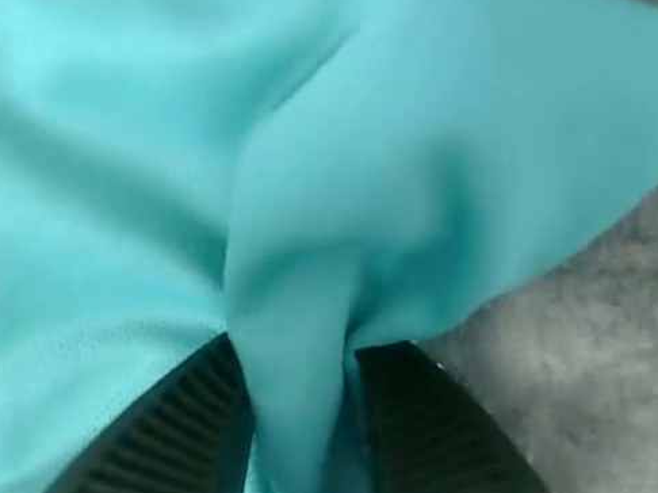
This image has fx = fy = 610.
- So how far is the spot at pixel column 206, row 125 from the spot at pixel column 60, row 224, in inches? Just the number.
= 1.5
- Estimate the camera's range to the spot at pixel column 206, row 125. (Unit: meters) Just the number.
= 0.116
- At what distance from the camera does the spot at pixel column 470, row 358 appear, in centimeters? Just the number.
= 12.3
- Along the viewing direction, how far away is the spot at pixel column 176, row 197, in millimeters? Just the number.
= 121
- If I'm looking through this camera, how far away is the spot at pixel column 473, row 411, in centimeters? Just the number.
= 10.0
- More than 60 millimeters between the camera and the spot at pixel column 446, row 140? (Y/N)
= Y
